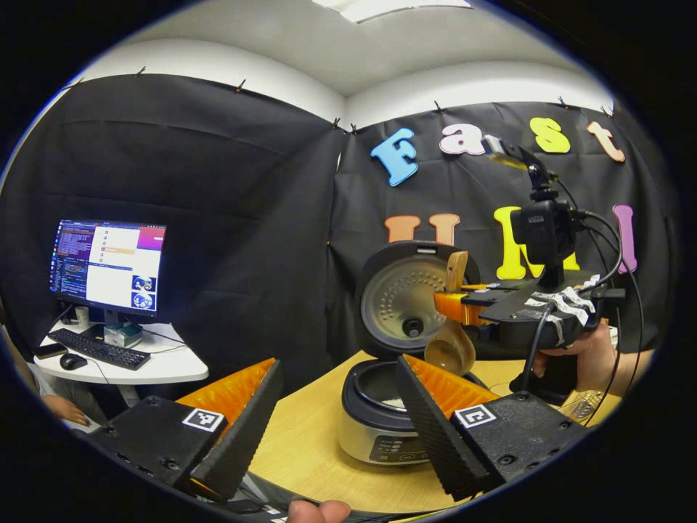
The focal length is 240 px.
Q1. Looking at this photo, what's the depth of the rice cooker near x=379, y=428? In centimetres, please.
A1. Looks like 19.6 cm.

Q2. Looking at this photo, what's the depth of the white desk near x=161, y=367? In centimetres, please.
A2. Looks like 34.3 cm.

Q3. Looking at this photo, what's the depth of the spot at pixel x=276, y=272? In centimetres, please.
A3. Looks like 91.0 cm.

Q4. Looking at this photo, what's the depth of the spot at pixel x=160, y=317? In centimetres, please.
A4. Looks like 58.0 cm.

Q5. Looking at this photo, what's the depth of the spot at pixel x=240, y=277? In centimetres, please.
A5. Looks like 80.6 cm.

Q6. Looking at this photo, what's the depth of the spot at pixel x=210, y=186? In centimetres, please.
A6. Looks like 70.3 cm.

